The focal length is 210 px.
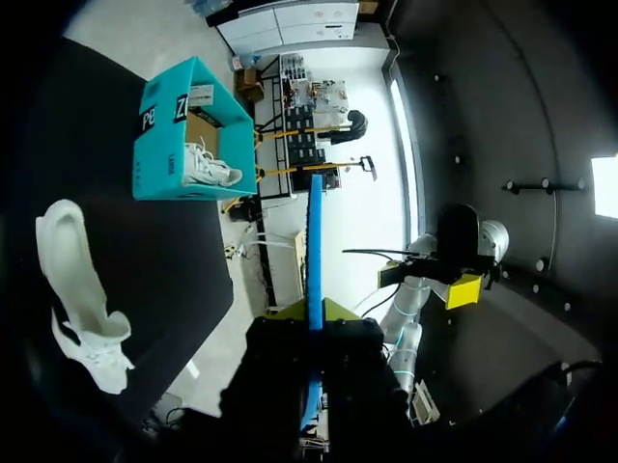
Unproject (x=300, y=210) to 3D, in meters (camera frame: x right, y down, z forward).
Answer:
(-0.202, -0.259, 3.259)

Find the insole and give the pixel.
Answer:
(313, 242)

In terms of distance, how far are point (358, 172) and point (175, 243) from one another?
10.079 ft

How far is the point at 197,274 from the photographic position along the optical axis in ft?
1.669

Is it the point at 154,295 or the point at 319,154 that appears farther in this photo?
the point at 319,154

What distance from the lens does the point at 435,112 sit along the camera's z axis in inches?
101.16

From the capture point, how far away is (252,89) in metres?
2.471

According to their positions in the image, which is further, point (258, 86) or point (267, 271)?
point (267, 271)

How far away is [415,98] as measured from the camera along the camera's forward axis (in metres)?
2.602

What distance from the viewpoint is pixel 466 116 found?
2.024 m

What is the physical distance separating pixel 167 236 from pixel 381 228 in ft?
10.582

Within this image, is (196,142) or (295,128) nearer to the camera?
(196,142)

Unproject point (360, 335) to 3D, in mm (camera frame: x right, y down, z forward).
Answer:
(17, 40, 66)

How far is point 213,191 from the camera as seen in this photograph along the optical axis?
0.417 meters

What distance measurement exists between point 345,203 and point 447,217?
3.021 meters

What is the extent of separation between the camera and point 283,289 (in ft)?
11.603

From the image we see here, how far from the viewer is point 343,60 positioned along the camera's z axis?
8.555 ft

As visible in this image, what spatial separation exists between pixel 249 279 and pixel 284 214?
46.26 inches
